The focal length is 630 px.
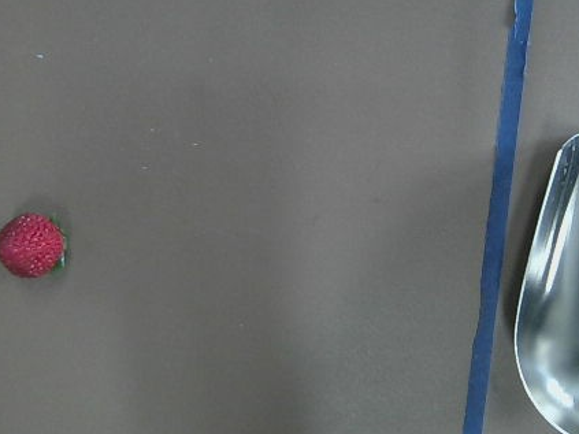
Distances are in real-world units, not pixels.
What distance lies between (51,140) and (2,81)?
39 millimetres

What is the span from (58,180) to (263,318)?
12.8 cm

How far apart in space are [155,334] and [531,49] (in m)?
0.240

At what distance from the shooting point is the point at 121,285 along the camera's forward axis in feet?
1.105

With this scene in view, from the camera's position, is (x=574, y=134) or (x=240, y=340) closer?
(x=574, y=134)

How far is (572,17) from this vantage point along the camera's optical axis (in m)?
0.301

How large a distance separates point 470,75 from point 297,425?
0.660 feet

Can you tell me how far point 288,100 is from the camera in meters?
0.318

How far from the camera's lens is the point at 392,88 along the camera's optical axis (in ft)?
1.026

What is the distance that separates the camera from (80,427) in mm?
348

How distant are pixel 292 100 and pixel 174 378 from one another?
0.159 meters

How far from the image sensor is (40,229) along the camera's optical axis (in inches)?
12.62

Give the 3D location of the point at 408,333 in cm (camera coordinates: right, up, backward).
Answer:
(6.2, -6.0, -32.7)

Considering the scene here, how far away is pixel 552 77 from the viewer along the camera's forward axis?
305mm

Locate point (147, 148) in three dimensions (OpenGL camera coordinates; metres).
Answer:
(-0.073, 0.035, -0.327)

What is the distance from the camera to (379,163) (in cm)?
31.8

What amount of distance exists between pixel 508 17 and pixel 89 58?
21.0 centimetres

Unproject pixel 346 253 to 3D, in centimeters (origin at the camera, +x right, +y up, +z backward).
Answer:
(3.0, -1.9, -32.5)

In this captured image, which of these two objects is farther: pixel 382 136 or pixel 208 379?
pixel 208 379

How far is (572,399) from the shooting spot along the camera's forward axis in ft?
0.983
